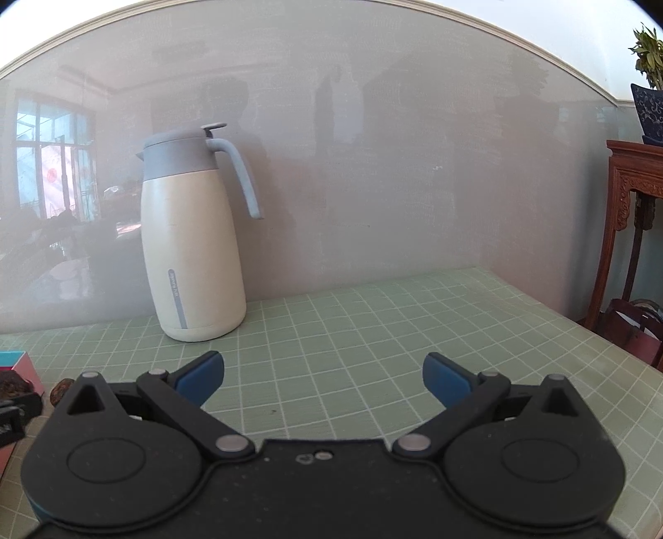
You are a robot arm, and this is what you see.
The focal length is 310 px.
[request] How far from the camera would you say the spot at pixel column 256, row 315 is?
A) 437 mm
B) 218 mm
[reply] A
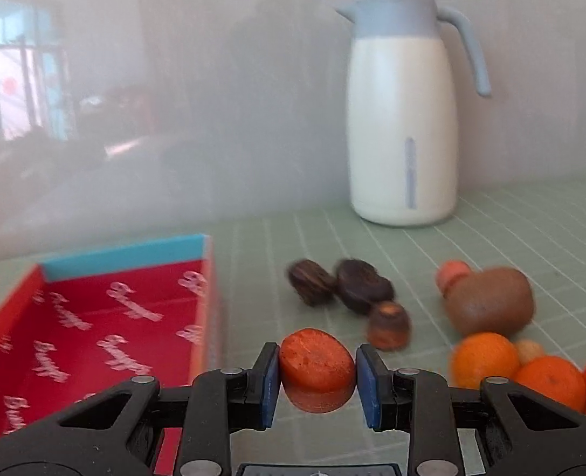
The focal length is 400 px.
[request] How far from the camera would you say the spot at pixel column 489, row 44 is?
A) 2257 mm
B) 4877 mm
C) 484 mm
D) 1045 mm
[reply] C
